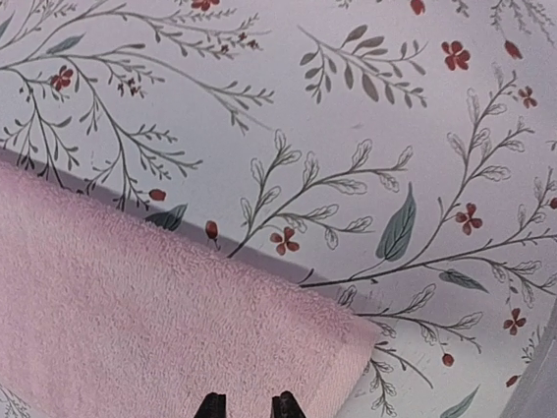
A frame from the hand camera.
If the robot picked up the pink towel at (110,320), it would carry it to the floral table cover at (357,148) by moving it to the right in the frame.
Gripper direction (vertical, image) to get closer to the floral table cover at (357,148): up.
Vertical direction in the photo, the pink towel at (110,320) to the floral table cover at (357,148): up.
